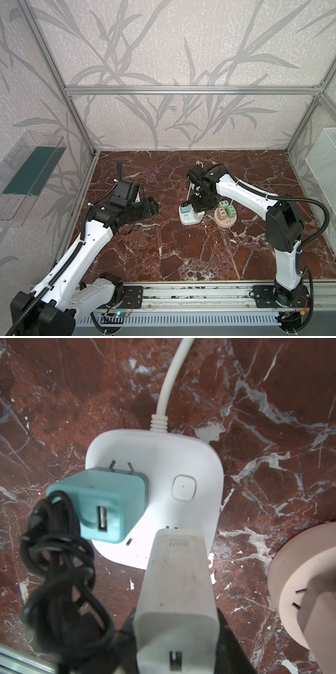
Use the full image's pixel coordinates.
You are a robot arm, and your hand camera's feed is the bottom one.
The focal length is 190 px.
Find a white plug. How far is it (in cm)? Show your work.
Pixel: (178, 587)
Edges: (138, 601), (214, 601)
Size in the image = 214 - 138 = 76 px
Real size ~ 2.9 cm
Depth = focal length * real size / size in the image = 190 * 2.9 / 76 = 7.2 cm
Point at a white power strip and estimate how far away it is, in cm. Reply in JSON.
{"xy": [158, 460], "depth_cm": 12.4}
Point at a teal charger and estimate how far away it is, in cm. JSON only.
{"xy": [101, 503], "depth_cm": 8.8}
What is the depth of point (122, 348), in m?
0.132
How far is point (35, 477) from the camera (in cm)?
17.6
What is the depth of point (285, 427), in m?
0.132
